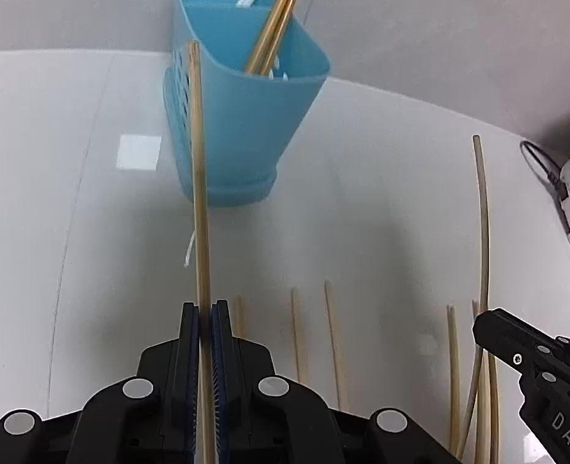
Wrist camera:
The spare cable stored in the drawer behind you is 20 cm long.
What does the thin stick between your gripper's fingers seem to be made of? Wood or bamboo
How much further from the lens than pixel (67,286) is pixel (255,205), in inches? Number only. 3
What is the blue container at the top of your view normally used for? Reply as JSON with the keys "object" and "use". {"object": "blue container", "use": "holding utensils or other slim items upright"}
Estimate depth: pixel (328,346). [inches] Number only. 11
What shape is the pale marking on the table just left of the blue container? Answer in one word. Square
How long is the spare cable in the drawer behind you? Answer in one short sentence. The spare cable is 20 cm long.
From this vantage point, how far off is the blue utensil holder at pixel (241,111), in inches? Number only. 8
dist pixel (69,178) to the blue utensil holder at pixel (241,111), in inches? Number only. 6
